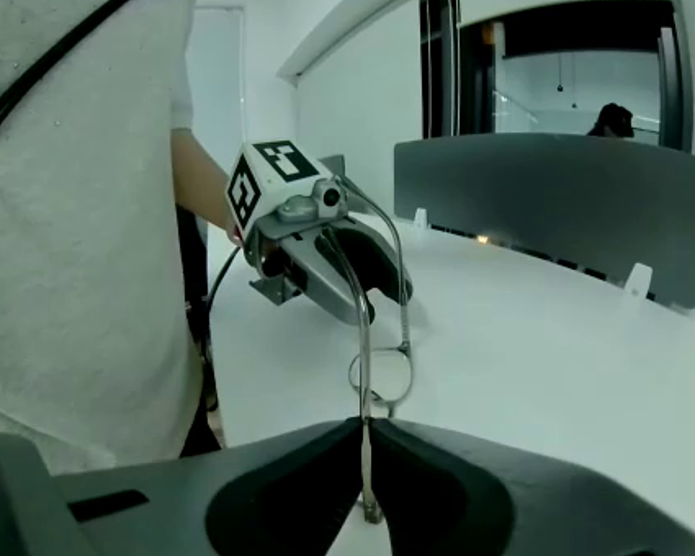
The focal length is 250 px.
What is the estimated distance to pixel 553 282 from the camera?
345mm

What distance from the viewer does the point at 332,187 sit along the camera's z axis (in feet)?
0.758

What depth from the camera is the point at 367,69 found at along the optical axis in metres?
1.047

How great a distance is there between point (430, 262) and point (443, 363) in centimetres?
27.5

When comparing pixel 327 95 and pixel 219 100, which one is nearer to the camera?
pixel 327 95

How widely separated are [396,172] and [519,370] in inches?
28.21

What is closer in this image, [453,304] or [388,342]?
[388,342]

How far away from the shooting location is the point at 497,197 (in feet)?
1.604

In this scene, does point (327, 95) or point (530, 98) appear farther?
point (327, 95)

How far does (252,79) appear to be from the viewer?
5.285 ft

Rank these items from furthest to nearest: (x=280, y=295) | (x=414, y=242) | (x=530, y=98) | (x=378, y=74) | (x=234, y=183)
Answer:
1. (x=378, y=74)
2. (x=530, y=98)
3. (x=414, y=242)
4. (x=280, y=295)
5. (x=234, y=183)

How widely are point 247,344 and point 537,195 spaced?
56.6 centimetres

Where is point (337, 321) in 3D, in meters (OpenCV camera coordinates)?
(-0.012, 0.051, 0.288)

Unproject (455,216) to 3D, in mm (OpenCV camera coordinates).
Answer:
(282, -165, 611)

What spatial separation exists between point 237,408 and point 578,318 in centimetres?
40.2

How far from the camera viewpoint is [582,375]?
16.3 centimetres

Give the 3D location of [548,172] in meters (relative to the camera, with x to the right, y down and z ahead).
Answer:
(0.382, -0.212, 0.374)

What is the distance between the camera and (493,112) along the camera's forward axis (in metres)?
0.863

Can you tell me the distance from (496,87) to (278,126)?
1582 mm

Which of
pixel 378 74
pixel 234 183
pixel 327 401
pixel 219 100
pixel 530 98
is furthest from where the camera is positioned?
pixel 219 100

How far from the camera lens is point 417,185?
0.699 meters

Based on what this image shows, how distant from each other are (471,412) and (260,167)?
0.841ft

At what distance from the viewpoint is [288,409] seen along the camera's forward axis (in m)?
0.176
